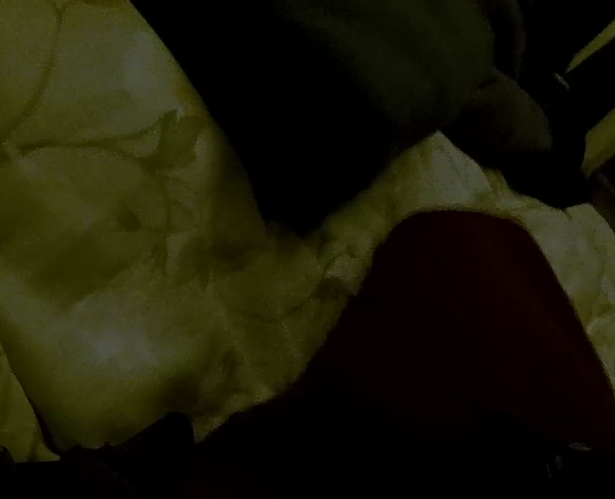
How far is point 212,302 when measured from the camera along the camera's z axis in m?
0.157

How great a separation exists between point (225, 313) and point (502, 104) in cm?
50.5

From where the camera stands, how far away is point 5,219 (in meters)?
0.102

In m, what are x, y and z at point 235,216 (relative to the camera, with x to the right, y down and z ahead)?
(-0.027, -0.013, 0.178)

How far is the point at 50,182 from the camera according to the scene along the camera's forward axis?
0.111 meters

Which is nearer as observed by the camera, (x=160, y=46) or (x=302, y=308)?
(x=160, y=46)

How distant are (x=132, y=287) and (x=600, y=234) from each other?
89.6 cm

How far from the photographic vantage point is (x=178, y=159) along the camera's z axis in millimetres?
151

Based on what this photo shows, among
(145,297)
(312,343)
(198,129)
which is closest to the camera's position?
(145,297)

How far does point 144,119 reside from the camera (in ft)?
0.454

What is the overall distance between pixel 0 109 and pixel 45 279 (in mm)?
48

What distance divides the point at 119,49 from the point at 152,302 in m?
0.083

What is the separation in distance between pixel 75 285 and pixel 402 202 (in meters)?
0.229

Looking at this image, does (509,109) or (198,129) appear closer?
(198,129)

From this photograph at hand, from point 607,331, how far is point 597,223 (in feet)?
1.047

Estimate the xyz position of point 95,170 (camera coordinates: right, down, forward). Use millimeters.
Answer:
(-60, -23, 124)

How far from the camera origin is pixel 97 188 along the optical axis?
0.124 metres

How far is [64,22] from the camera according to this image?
124 mm

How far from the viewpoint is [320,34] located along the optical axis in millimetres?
179

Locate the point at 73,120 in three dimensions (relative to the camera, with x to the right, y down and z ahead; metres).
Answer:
(-0.066, -0.038, 0.119)

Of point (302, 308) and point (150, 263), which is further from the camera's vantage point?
point (302, 308)

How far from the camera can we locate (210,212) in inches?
6.47

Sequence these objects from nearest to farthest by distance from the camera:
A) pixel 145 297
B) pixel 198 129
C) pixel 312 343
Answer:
pixel 145 297 < pixel 198 129 < pixel 312 343
